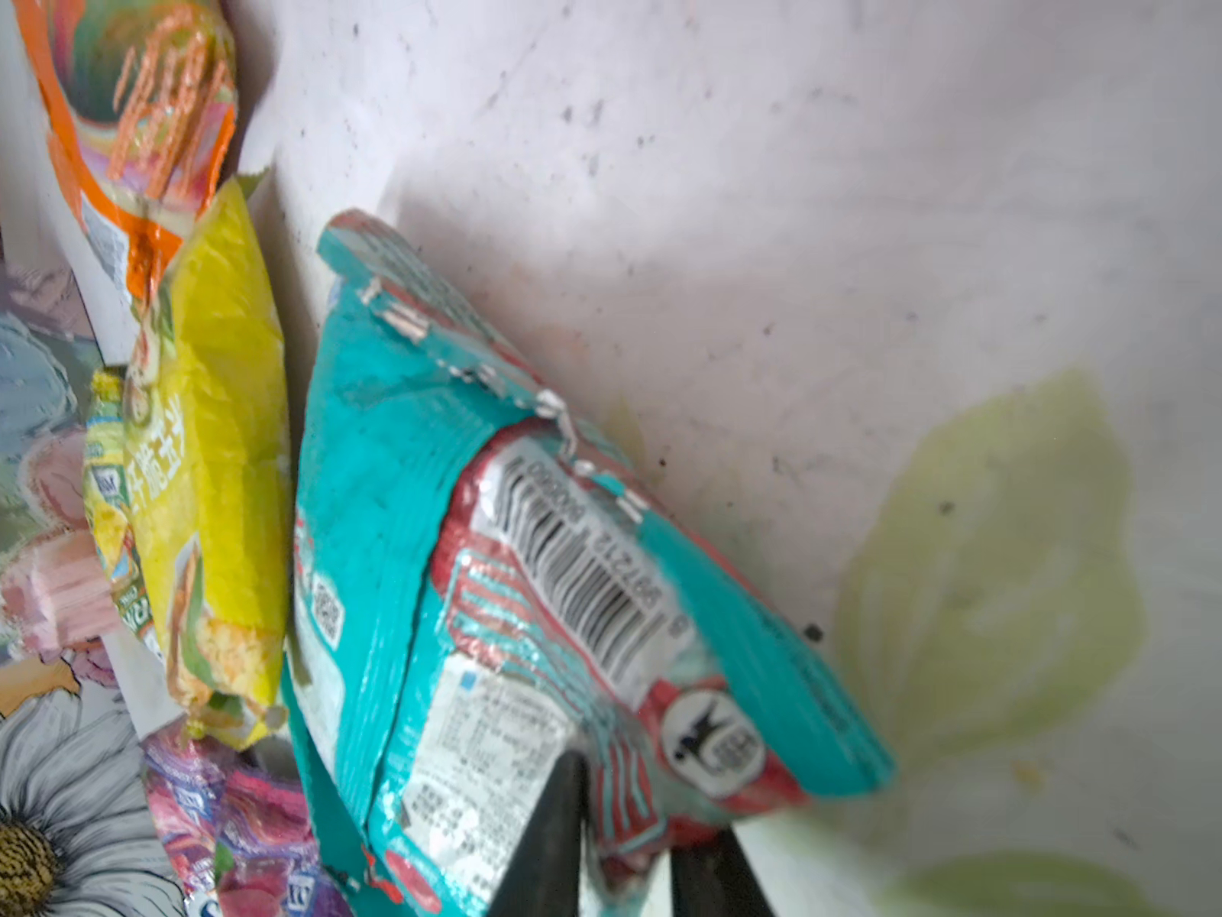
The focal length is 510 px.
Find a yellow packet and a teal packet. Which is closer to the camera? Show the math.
Yellow packet: pixel (204, 383), depth: about 13.0 cm
Teal packet: pixel (519, 619), depth: about 7.9 cm
Comparison: 7.9 < 13.0
Closer: teal packet
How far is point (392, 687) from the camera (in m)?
0.094
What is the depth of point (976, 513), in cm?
6.4
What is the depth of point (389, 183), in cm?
11.9
